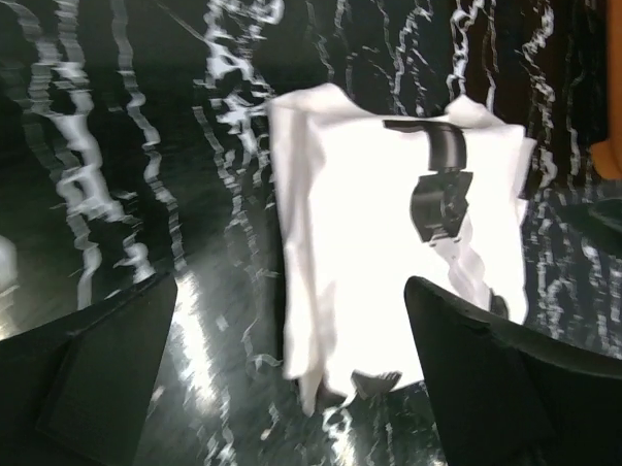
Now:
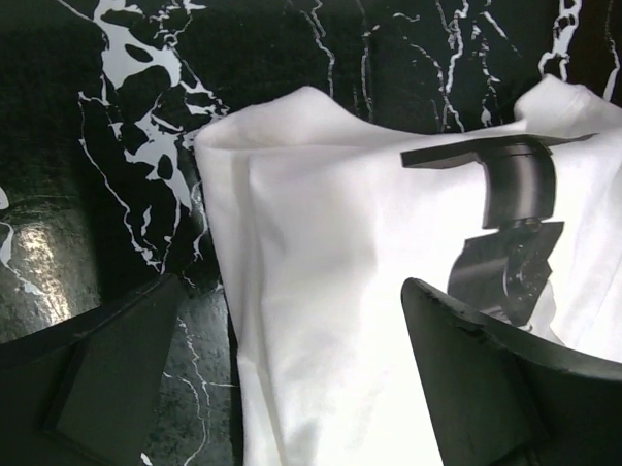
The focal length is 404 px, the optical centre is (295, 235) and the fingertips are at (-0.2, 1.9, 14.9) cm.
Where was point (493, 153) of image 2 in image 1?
[431, 128]
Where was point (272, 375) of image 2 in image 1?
[310, 249]
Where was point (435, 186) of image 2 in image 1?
[401, 139]
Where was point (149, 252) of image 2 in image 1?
[232, 177]
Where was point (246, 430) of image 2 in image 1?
[288, 296]
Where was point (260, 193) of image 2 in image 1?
[313, 132]
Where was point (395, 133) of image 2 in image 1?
[370, 114]
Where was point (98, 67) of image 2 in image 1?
[204, 67]
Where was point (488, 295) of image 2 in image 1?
[432, 214]
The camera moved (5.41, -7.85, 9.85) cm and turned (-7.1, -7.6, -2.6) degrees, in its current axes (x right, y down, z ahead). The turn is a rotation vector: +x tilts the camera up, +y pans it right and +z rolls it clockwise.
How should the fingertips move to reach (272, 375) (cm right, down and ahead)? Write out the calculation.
Same point in image 1: (310, 249)
Lens distortion: small
With the camera's turn undone = (310, 249) rotated by (7.1, 7.6, 2.6) degrees = (365, 201)
Parallax in y = 201 - 375 = -174 px
Pixels from centre = 201 - 235 = -34 px
Depth = (focal length * move down - pixels from centre * move ahead) / parallax = (404 * (-7.85) - (-34) * 9.85) / (-174) = (-3171.4 - (-334.9)) / (-174) = -2836.5 / (-174) = 16.3 cm
Right of the camera = (x - centre x) * depth / focal length = (272 - 295) * 16.3 / 404 = -0.9 cm
Down from the camera = (y - centre y) * depth / focal length = (375 - 235) * 16.3 / 404 = 5.6 cm
From the fingertips = (right, down, depth) - fingertips = (-0.9, 5.6, 16.3) - (-0.2, 1.9, 14.9) = (-0.7, 3.7, 1.4) cm
Between the fingers? no
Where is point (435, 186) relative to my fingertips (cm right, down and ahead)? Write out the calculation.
Same point in image 1: (401, 139)
Lens distortion: small
With the camera's turn undone = (401, 139) rotated by (7.1, 7.6, 2.6) degrees = (472, 85)
Parallax in y = 85 - 186 = -101 px
Pixels from centre = 85 - 235 = -150 px
Depth = (focal length * move down - pixels from centre * move ahead) / parallax = (404 * (-7.85) - (-150) * 9.85) / (-101) = (-3171.4 - (-1477.5)) / (-101) = -1693.9 / (-101) = 16.8 cm
Right of the camera = (x - centre x) * depth / focal length = (435 - 295) * 16.8 / 404 = 5.8 cm
Down from the camera = (y - centre y) * depth / focal length = (186 - 235) * 16.8 / 404 = -2.0 cm
From the fingertips = (right, down, depth) - fingertips = (5.8, -2.0, 16.8) - (-0.2, 1.9, 14.9) = (6.0, -3.9, 1.9) cm
Between the fingers? no
